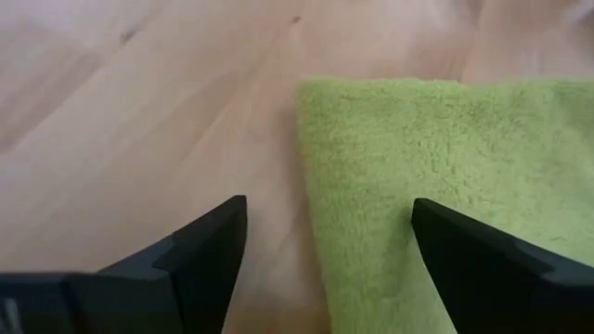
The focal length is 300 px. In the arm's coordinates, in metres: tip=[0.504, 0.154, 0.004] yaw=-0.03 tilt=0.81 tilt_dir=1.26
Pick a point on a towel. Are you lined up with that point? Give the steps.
Towel: at (419, 159)
Going straight down, the gripper lands at: (320, 222)
Offset right in the image ~ 0.043 m
Offset up in the image ~ 0.029 m
Image right, in the arm's axes = (cos(yaw), sin(yaw)) = (cos(-0.03), sin(-0.03)) = (1.000, -0.030)
Image up, in the arm's axes = (-sin(yaw), cos(yaw)) = (0.030, 1.000)
Move = offset right * image right + offset up * image up = 0.043 * (1.000, -0.030) + 0.029 * (0.030, 1.000) = (0.044, 0.028) m
Goal = tip + move = (0.504, 0.154) + (0.044, 0.028) = (0.548, 0.182) m
Length of the move = sqrt(0.044**2 + 0.028**2) = 0.052 m
Lined up (within 0.02 m)? 0.052 >= 0.02, so no
